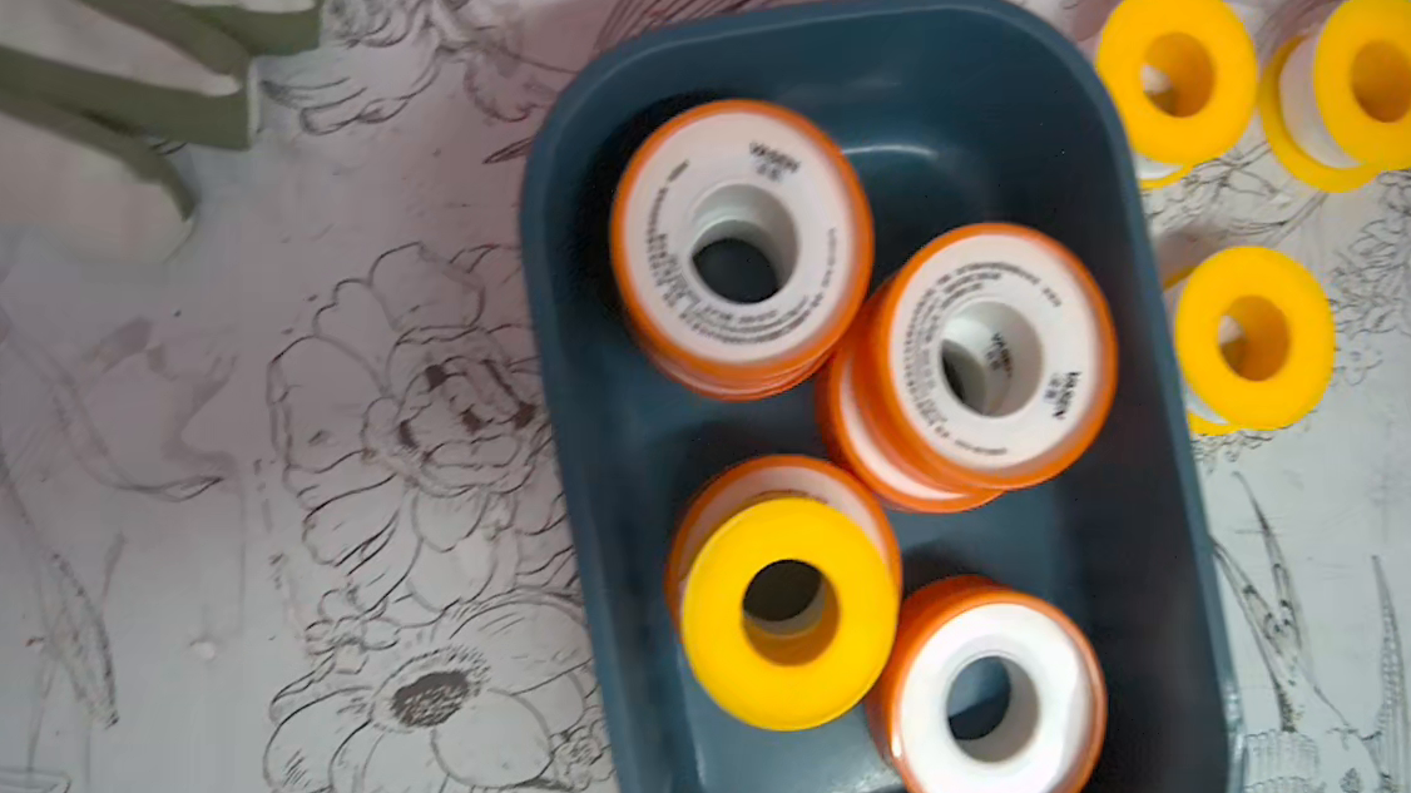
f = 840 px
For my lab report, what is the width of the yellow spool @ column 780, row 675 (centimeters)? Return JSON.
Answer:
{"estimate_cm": 5.8}
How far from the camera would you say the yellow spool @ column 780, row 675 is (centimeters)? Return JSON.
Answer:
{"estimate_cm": 22.9}
